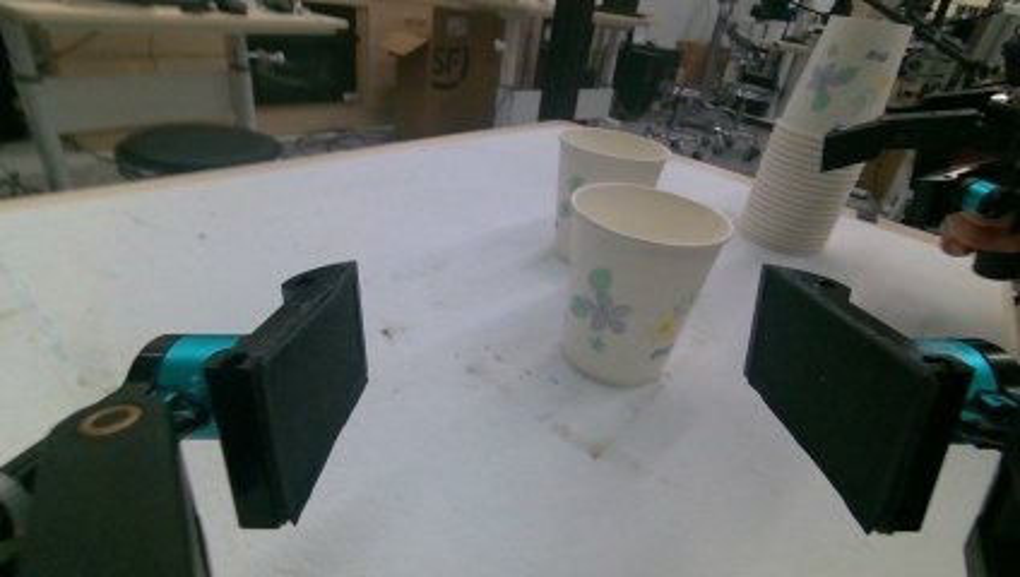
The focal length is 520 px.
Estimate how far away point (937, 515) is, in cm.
20.9
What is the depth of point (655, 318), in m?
0.230
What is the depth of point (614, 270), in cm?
22.2
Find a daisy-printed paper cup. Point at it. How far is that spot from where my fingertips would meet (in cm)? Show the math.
Where the fingertips would meet: pixel (554, 322), depth ~ 11.4 cm
Daisy-printed paper cup: pixel (845, 85), depth ~ 37.1 cm
Forward = object depth - fingertip depth = 37.1 - 11.4 = 25.7 cm
Right of the fingertips ~ 23.0 cm
Down from the fingertips ~ -15.3 cm
Distance = sqrt(forward**2 + right**2 + down**2) = sqrt(25.7**2 + 23.0**2 + (-15.3)**2) = 37.7 cm
